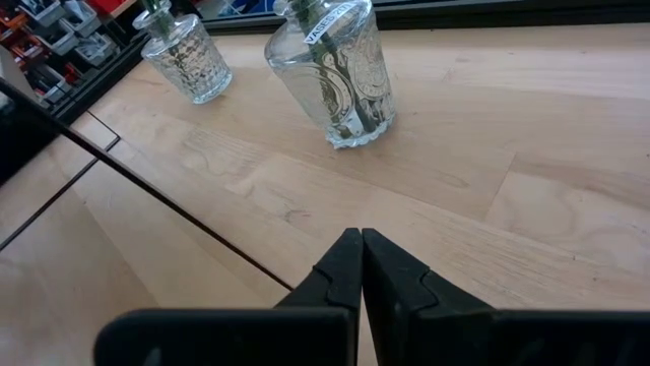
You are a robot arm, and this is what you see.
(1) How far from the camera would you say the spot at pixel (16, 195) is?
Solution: approximately 50.4 cm
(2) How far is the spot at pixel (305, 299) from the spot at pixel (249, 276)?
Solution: approximately 16.2 cm
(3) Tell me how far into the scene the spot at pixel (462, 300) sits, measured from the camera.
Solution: approximately 6.0 cm
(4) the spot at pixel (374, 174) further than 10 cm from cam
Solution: yes
